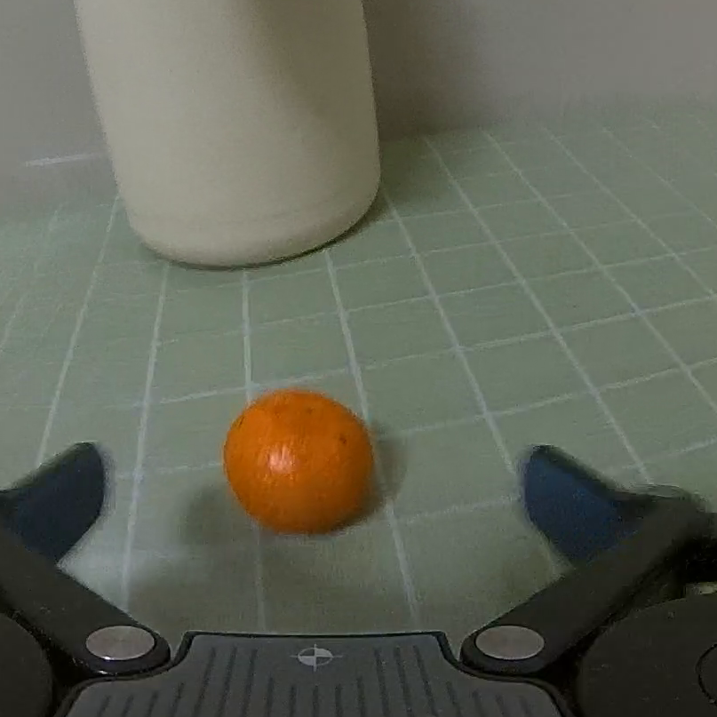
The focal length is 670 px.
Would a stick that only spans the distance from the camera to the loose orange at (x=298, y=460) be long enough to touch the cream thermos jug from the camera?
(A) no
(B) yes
A

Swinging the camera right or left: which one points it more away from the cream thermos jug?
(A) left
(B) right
B

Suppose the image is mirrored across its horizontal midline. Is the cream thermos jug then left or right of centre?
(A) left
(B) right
A

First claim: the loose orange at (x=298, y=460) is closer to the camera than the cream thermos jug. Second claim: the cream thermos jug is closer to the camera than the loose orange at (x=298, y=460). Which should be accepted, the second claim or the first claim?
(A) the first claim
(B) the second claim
A

